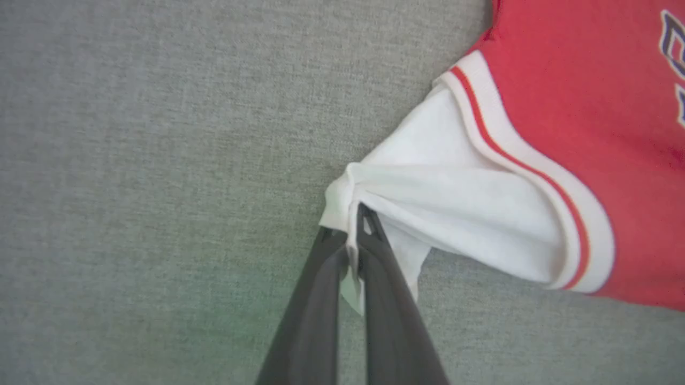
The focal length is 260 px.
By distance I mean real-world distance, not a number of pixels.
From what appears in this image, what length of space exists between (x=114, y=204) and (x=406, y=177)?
0.11m

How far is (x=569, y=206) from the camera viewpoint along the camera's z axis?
0.316 ft

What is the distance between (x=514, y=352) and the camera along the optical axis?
0.360ft

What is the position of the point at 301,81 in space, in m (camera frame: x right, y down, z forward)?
(-0.016, -0.040, 0.103)

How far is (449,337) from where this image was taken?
4.23 inches

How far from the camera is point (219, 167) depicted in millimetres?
99

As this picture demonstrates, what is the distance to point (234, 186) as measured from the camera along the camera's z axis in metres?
0.10

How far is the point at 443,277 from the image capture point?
4.20 inches

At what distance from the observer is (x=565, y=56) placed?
112 millimetres

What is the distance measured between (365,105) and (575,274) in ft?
0.35

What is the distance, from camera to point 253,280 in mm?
100

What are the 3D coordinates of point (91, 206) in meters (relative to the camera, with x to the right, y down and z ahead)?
(-0.095, 0.009, 0.096)

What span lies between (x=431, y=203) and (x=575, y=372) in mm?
111

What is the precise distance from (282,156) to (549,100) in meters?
0.12

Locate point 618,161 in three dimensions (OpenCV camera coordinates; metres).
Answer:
(0.123, -0.009, 0.109)

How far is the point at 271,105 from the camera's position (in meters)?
0.10

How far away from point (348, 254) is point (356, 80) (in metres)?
0.07

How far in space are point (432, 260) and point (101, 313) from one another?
0.431 feet
